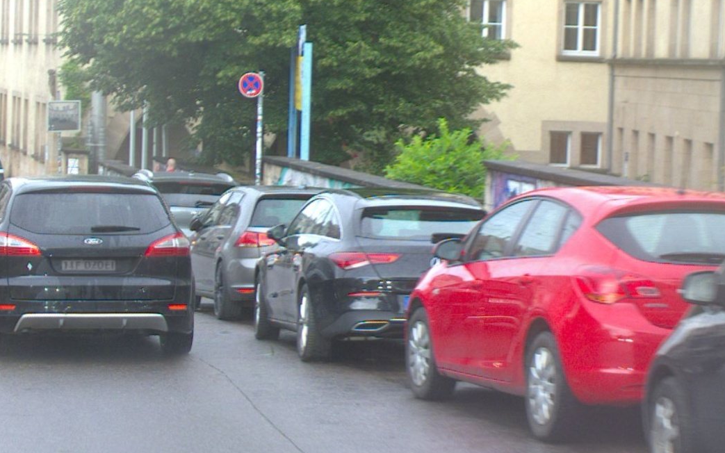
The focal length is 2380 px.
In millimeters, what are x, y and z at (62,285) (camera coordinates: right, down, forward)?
(-2296, 448, 18188)

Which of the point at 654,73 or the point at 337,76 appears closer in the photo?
the point at 337,76

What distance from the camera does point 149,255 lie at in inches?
721

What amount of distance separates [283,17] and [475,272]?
30268 mm

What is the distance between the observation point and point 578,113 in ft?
240

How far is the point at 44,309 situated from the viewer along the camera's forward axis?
59.4 feet

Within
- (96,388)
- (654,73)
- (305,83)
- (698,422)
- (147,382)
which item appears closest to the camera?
(698,422)

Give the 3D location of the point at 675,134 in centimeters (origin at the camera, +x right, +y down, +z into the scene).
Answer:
(879, -258, 6700)

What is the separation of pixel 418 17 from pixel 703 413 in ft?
122

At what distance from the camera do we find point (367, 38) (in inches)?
1852

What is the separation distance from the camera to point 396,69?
1829 inches

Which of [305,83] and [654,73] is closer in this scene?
[305,83]

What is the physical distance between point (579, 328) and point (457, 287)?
8.34 feet

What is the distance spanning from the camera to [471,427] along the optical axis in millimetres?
14583

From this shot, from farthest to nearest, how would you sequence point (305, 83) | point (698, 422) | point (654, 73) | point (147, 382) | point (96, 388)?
point (654, 73), point (305, 83), point (147, 382), point (96, 388), point (698, 422)

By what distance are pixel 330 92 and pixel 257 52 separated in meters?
3.00

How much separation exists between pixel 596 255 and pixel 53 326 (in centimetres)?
586

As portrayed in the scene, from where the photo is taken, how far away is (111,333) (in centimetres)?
1831

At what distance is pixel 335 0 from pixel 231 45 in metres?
2.36

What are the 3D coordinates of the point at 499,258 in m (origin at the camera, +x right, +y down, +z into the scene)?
(0.89, 0.21, 15.50)

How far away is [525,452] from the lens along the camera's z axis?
13.4m

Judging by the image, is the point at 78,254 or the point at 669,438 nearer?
the point at 669,438

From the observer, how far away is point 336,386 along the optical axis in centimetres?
1712
